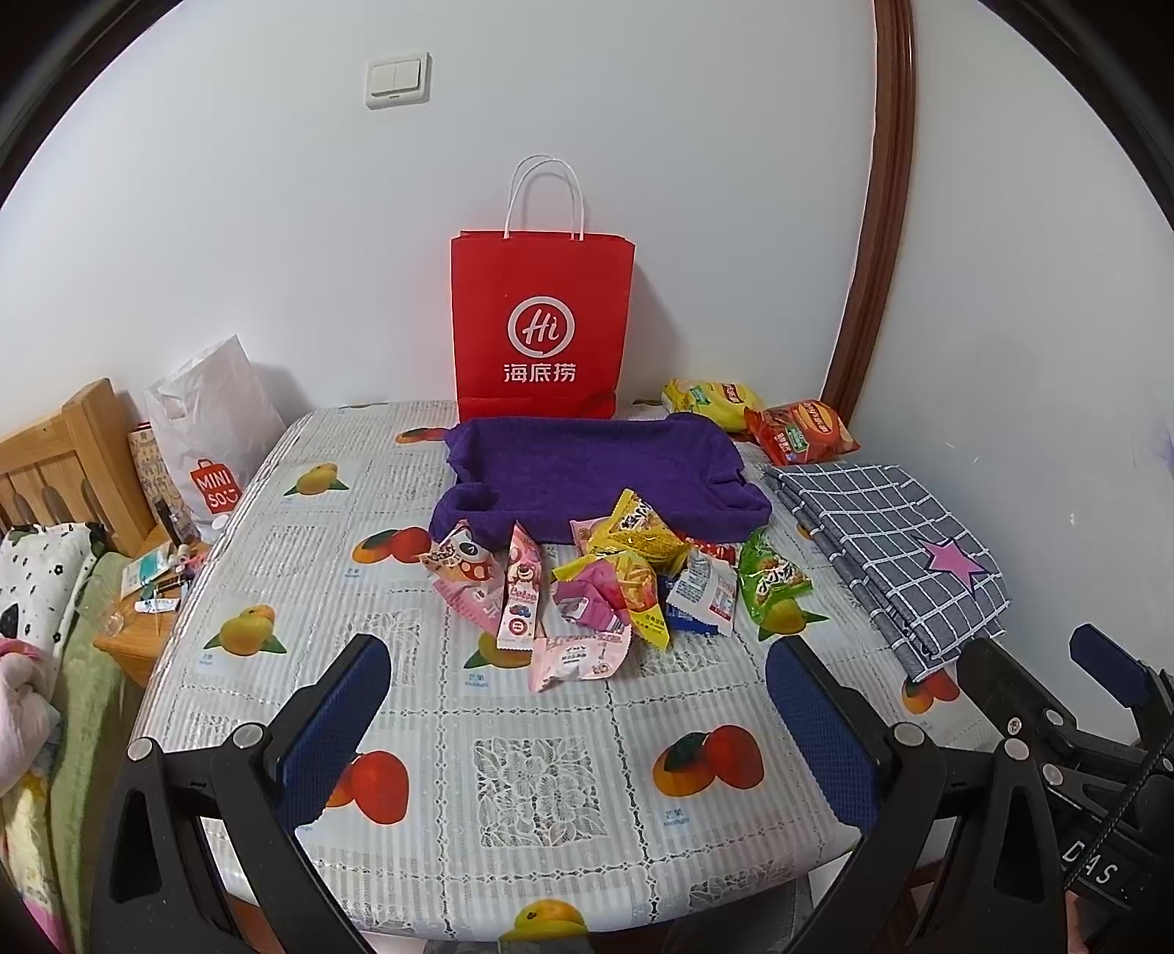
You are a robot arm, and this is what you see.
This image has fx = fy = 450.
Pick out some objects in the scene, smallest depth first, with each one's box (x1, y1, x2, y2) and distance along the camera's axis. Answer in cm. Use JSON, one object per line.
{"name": "pink snack package", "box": [529, 575, 632, 692], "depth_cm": 31.7}
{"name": "pink snack package", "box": [568, 560, 630, 622], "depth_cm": 33.4}
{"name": "pink snack package", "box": [420, 520, 505, 633], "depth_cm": 33.6}
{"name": "yellow snack package", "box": [553, 550, 669, 650], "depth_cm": 33.8}
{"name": "pink snack package", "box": [496, 522, 542, 650], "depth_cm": 34.5}
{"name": "green snack package", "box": [737, 527, 812, 625], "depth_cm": 38.0}
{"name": "gray plaid cloth", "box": [765, 462, 1009, 681], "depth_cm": 38.1}
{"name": "yellow snack package", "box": [586, 489, 690, 576], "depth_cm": 38.3}
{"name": "pink snack package", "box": [569, 515, 610, 557], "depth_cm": 40.7}
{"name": "white plastic bag", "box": [145, 336, 285, 540], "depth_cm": 47.6}
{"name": "red paper bag", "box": [451, 154, 635, 420], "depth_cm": 53.0}
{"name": "purple towel", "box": [429, 413, 770, 550], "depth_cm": 53.3}
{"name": "red chip bag", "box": [744, 400, 860, 466], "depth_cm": 60.6}
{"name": "yellow snack package", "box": [662, 379, 762, 433], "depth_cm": 66.5}

